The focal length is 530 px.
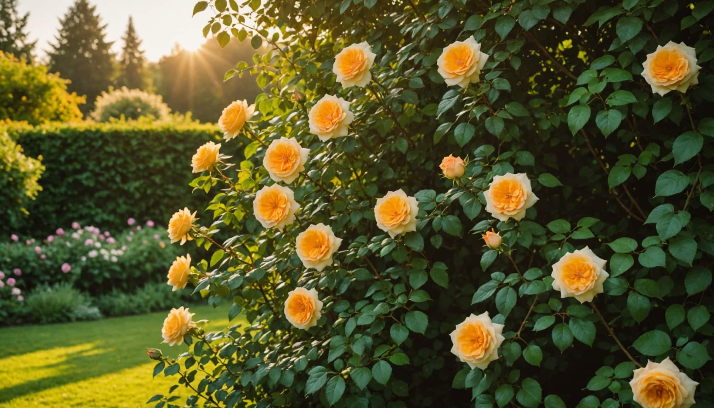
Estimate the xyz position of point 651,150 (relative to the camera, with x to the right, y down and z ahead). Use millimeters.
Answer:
(823, -150, 1492)

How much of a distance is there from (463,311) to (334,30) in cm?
122

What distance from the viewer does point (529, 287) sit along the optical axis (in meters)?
1.42

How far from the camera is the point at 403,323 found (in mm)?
1667

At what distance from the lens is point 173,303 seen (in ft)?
22.1

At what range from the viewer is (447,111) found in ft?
6.24

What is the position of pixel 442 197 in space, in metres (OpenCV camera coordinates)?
(0.26, -0.02, 1.61)

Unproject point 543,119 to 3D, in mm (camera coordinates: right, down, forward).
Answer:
(610, -278, 1746)

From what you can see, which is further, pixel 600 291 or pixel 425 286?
pixel 425 286

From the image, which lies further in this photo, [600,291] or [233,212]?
[233,212]

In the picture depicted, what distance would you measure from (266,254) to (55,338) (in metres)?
3.64

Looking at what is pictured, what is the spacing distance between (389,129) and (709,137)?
0.91 m

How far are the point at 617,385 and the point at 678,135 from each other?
86cm

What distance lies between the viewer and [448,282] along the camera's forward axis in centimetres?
166

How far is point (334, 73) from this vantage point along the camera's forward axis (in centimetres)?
177

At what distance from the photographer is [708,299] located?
1.45 m

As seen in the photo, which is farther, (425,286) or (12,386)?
(12,386)

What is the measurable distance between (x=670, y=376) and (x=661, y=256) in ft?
0.91

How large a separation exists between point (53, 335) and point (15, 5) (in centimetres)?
4382

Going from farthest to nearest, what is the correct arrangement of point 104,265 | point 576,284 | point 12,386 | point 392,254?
1. point 104,265
2. point 12,386
3. point 392,254
4. point 576,284

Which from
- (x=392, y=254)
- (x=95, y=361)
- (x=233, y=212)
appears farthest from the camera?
(x=95, y=361)

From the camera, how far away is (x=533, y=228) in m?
1.51

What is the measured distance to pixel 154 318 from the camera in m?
6.05
